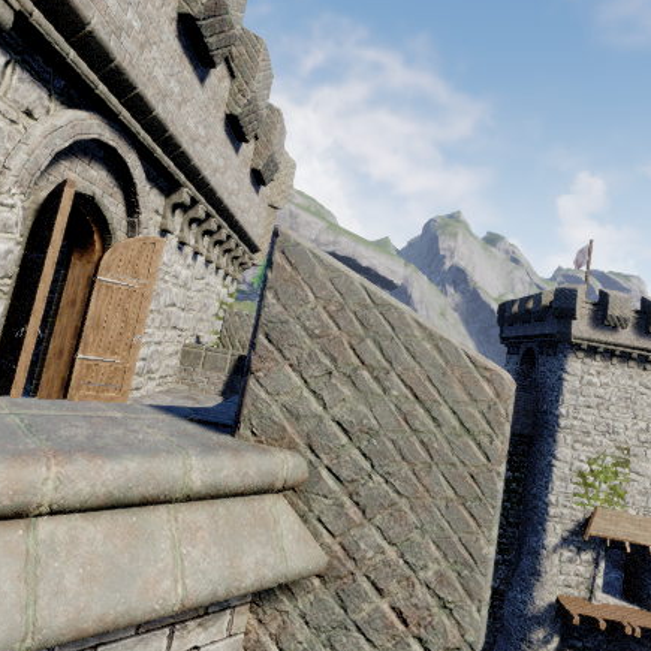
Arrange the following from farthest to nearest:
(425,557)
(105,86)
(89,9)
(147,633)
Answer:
(105,86) > (89,9) > (425,557) > (147,633)

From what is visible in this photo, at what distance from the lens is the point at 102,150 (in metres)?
6.52

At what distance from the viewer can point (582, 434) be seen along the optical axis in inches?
1091

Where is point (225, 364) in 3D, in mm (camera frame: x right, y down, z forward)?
(-2317, 866, 11375)

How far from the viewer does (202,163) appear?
29.9 ft

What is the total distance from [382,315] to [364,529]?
939 millimetres

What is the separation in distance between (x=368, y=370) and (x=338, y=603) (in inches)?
39.2

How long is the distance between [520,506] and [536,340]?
34.4 ft

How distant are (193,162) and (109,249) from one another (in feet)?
7.98

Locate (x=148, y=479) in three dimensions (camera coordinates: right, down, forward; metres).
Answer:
(-0.59, 0.51, 1.68)

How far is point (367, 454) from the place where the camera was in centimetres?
217

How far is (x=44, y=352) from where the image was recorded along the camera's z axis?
7.21 m

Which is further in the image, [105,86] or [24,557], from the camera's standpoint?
[105,86]

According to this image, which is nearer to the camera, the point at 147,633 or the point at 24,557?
the point at 24,557

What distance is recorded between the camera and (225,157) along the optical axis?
34.2 ft

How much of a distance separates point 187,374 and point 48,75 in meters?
7.39

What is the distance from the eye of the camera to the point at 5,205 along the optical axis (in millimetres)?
4661

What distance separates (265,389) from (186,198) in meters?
7.47

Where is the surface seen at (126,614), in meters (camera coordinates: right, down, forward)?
(-0.61, 0.88, 1.57)

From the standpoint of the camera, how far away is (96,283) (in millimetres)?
7035

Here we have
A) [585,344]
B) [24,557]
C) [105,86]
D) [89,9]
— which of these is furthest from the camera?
[585,344]

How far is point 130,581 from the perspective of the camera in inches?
63.2

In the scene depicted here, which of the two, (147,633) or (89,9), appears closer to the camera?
(147,633)
